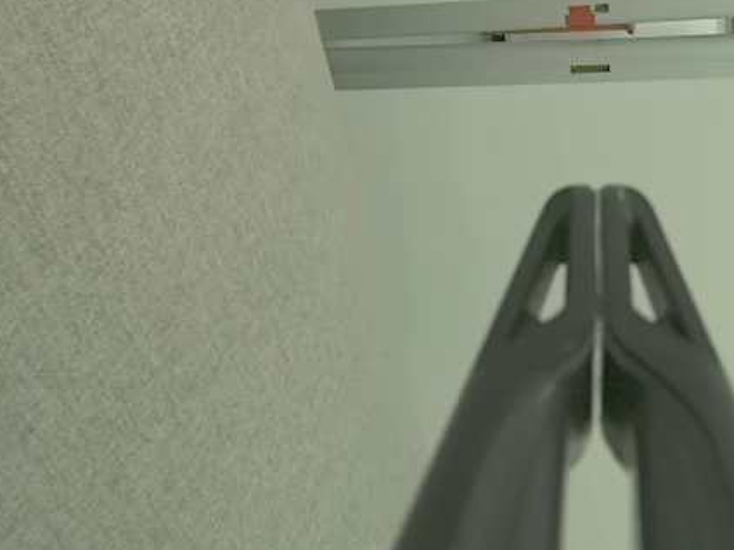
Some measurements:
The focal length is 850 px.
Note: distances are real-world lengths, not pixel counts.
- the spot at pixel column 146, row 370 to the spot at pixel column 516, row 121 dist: 55.5 centimeters
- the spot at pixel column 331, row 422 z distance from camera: 42.3 centimeters
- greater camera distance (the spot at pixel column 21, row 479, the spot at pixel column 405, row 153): the spot at pixel column 405, row 153
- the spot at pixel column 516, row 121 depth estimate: 76.8 centimeters
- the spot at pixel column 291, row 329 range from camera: 38.1 centimeters
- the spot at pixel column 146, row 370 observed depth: 28.0 centimeters
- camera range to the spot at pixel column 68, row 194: 24.6 centimeters
